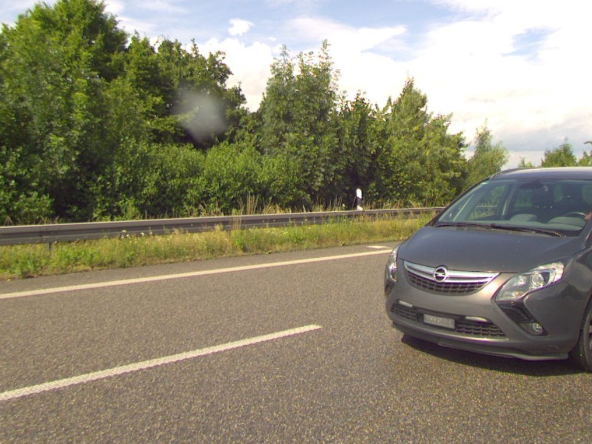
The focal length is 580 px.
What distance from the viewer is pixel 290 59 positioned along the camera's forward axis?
18.7 meters

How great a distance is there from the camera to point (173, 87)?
21.9m

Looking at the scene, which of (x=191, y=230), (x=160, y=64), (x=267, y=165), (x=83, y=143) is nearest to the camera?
(x=191, y=230)

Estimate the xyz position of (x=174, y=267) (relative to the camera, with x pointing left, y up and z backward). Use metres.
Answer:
(2.13, -0.76, -10.09)

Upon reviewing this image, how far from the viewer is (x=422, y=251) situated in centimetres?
518

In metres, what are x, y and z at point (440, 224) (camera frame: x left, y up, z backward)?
(-1.41, -0.02, -5.81)

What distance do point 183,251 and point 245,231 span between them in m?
1.91

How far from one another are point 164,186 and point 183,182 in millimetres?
496

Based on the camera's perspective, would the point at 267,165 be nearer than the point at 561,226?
No

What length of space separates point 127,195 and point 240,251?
12.0ft

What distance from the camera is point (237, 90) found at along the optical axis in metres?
26.2

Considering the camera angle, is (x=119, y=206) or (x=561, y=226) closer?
(x=561, y=226)

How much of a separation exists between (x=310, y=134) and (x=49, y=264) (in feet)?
35.1

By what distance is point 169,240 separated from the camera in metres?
11.1

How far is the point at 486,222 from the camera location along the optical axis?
5.48m

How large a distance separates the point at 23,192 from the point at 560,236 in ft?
37.2

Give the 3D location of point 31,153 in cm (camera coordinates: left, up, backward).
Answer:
(590, 147, -1258)

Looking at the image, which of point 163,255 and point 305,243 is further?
point 305,243

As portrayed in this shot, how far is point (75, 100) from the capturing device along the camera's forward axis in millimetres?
13199

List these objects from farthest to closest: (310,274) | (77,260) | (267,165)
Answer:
(267,165) → (77,260) → (310,274)

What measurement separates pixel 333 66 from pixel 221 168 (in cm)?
664

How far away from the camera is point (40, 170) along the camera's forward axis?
12.6m

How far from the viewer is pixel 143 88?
19982 millimetres
